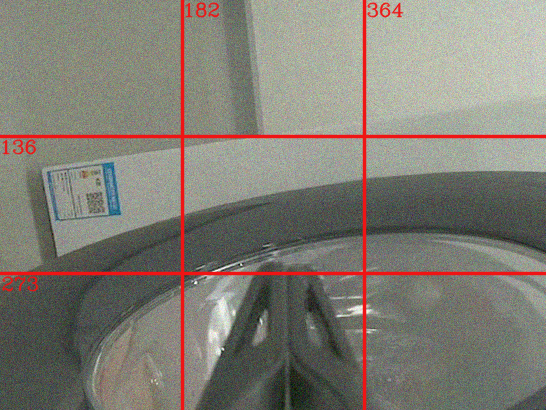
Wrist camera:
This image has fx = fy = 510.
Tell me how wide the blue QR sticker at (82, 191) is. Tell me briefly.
Around 0.064 meters, I'd say.
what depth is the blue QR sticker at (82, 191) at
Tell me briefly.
0.624 meters, roughly.
